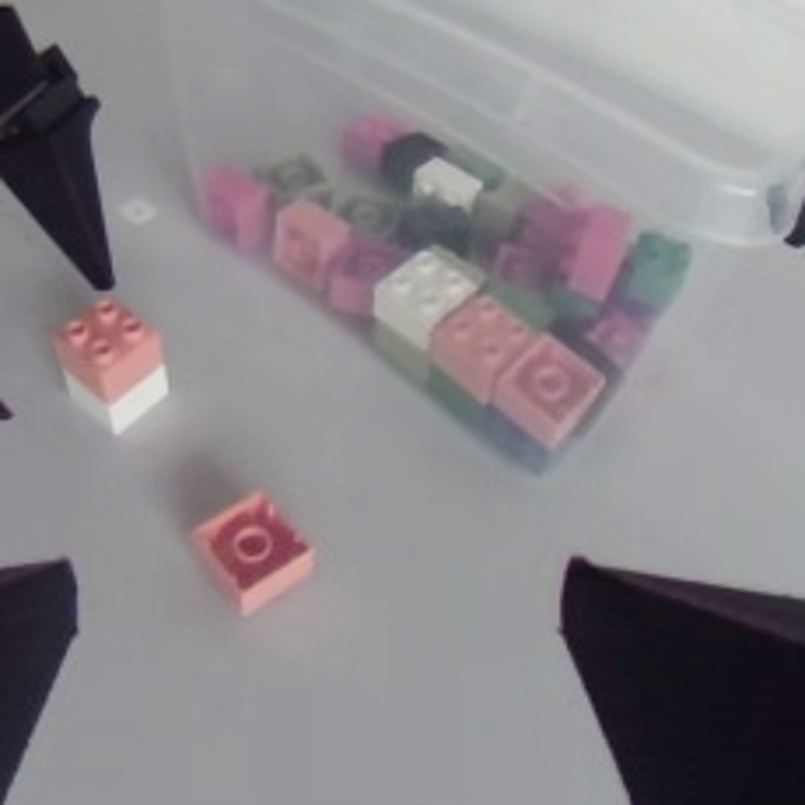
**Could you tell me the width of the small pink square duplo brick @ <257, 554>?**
33 millimetres

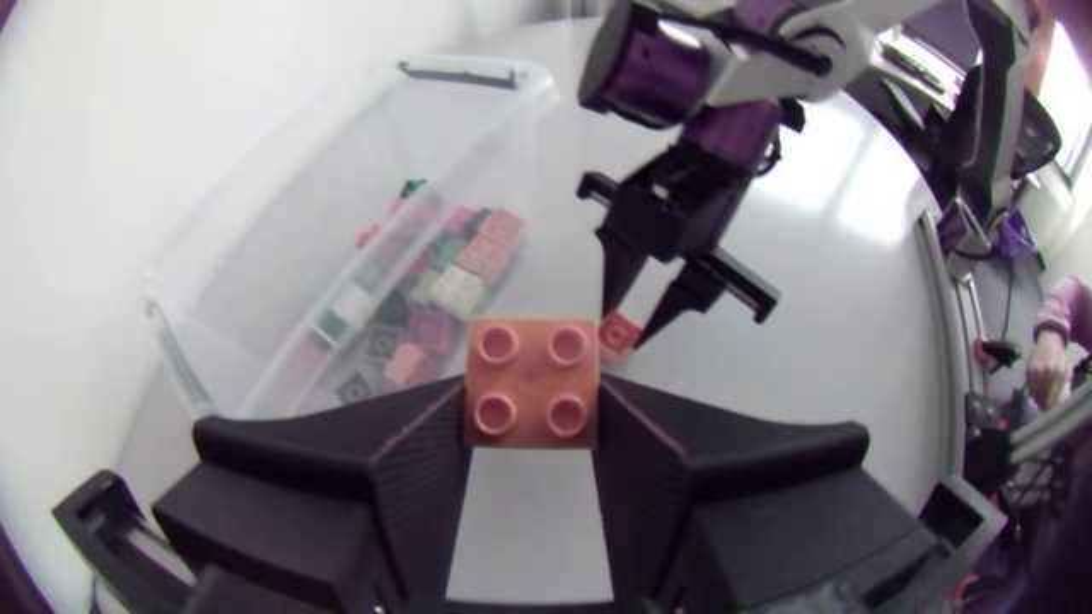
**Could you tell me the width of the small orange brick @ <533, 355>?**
32 millimetres

